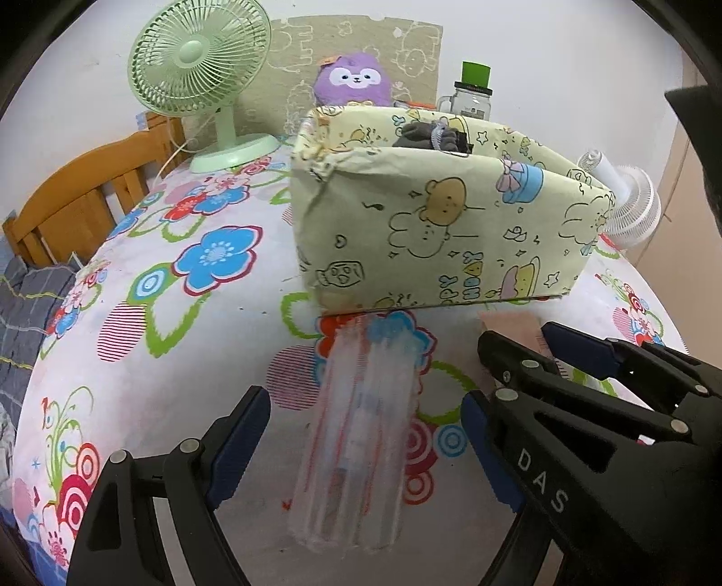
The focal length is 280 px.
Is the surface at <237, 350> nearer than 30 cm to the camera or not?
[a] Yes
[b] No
a
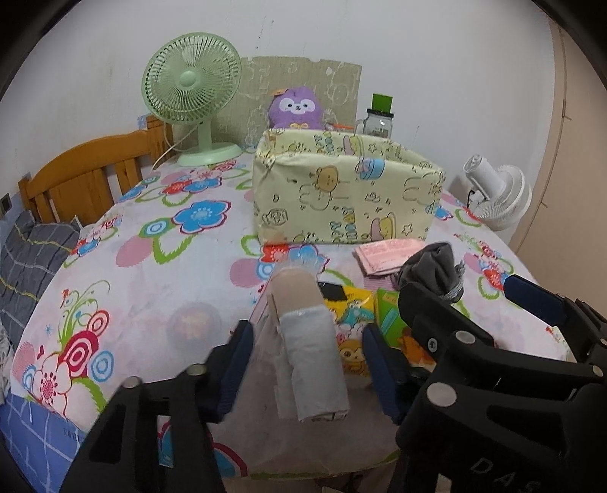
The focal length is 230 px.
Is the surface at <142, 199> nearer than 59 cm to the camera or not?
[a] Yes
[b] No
a
